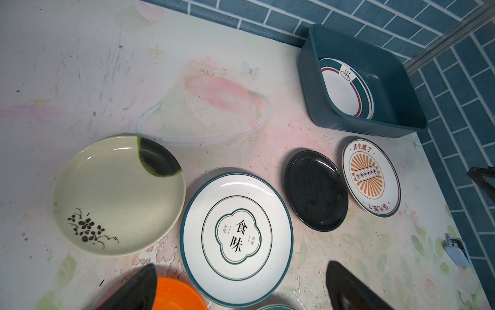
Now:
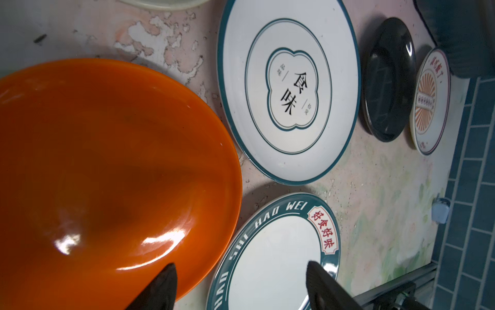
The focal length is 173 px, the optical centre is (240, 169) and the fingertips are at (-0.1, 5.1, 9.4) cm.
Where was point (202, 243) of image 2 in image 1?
out of view
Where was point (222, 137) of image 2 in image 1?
[191, 298]
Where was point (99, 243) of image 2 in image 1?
out of view
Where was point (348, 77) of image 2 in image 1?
[276, 206]
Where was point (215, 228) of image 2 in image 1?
out of view
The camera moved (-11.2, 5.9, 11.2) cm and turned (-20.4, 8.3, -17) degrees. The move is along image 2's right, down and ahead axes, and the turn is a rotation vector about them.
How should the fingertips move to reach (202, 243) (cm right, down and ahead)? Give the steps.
Match in image 1: out of view, so can't triangulate
Depth by eye ≈ 13.6 cm
Right of the camera ≈ -3.0 cm
Down from the camera ≈ 5.4 cm
Offset = (right, down, depth) − fingertips = (-3.0, 5.4, 13.6) − (-0.1, 5.1, 9.4) = (-2.9, 0.3, 4.2) cm
If I closed now, would that point be between the fingertips? no
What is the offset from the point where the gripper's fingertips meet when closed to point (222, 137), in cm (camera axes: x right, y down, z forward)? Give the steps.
Match in image 1: (191, 298)
Lens distortion: small
Without the rotation = (191, 298) rotated by (20.4, -8.3, 17) degrees = (149, 205)
Shift in x = 149 − 222 = -73 px
Pixels from centre = 149 − 240 = -91 px
Depth = (focal length × move right − pixels from centre × move ahead) ÷ shift = (173 × (-11.2) − (-91) × 11.2) ÷ (-73) = (-1937.6 − (-1019.2)) ÷ (-73) = -918.4 ÷ (-73) = 12.6 cm
Right of the camera ≈ -1.4 cm
Down from the camera ≈ -2.2 cm
Offset = (right, down, depth) − fingertips = (-1.4, -2.2, 12.6) − (-0.1, 5.1, 9.4) = (-1.3, -7.3, 3.2) cm
If I closed now, would that point be between the fingertips? no
